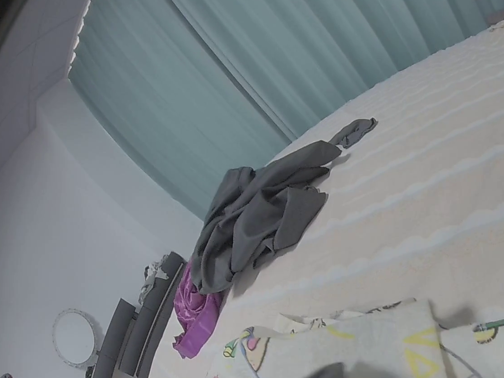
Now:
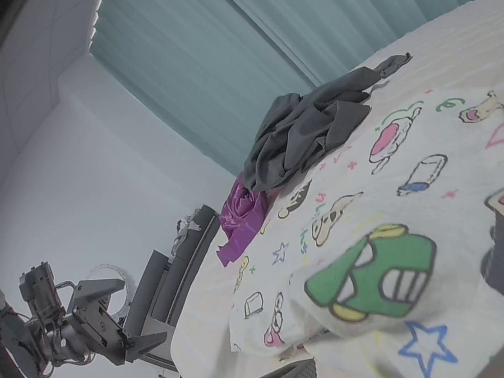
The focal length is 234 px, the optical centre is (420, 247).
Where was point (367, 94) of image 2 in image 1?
[326, 169]
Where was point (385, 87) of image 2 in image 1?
[346, 163]
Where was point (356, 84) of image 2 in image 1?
[313, 160]
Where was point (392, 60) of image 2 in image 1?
[356, 124]
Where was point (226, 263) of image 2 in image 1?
[184, 357]
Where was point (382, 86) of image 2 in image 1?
[343, 161]
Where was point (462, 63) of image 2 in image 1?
[432, 149]
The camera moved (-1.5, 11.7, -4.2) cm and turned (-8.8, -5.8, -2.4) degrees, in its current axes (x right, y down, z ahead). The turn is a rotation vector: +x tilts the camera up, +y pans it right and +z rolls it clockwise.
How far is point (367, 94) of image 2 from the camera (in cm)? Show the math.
Match in image 1: (326, 169)
Lens distortion: too large to triangulate
Depth ≈ 45.5 cm
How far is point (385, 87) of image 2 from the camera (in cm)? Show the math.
Match in image 1: (346, 163)
Lens distortion: too large to triangulate
Depth ≈ 42.4 cm
